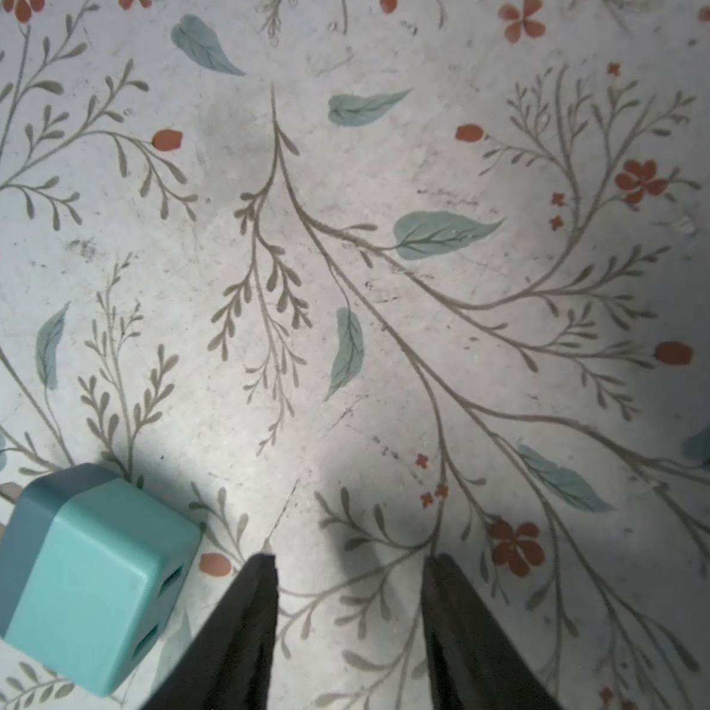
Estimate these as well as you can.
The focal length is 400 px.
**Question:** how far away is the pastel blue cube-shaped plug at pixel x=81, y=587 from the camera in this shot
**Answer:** About 10.4cm

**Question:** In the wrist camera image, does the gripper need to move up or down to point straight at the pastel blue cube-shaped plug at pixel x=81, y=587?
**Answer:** Down

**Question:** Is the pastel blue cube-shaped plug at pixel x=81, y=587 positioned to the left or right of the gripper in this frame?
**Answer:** Left

